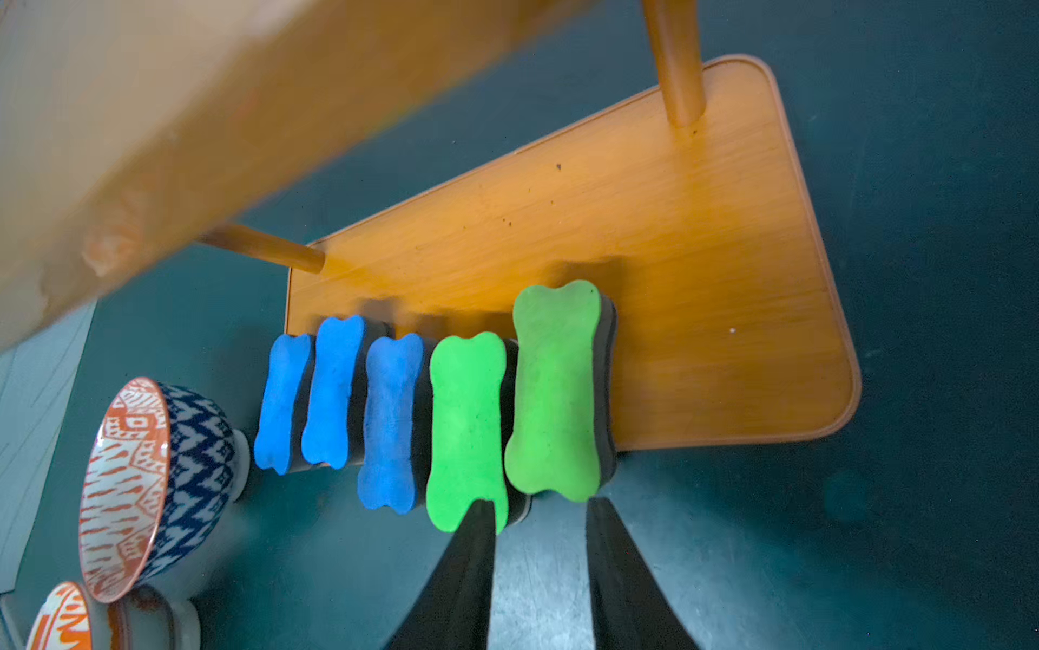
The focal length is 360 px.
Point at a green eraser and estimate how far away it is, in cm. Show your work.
Position in the image: (560, 454)
Opposite edges: (516, 390), (608, 390)
Apparent size = 608 - 516 = 92 px
Physical size ≈ 3.2 cm
Depth = focal length × physical size / apparent size = 360 × 3.2 / 92 = 12.5 cm
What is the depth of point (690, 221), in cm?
14.9
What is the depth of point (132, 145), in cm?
9.3
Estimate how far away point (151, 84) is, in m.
0.090
